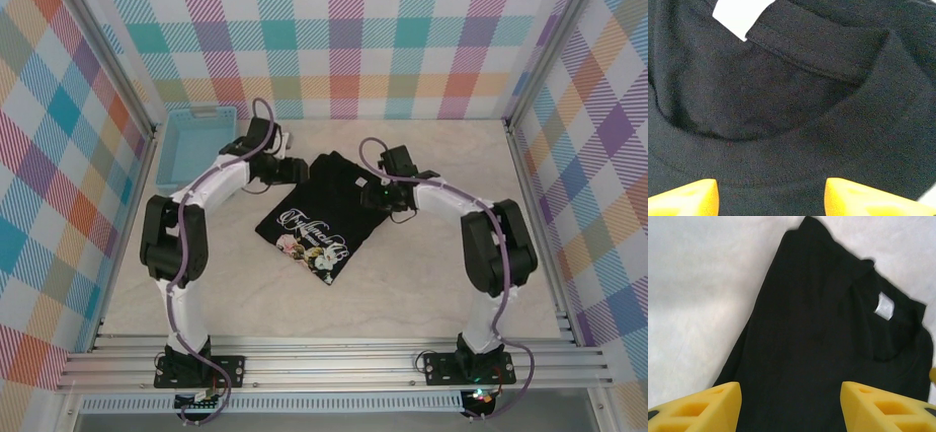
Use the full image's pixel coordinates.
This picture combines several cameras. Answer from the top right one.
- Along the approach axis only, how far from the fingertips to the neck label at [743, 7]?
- Roughly 7.6 centimeters.
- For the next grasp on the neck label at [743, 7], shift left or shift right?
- It's left for the neck label at [743, 7].
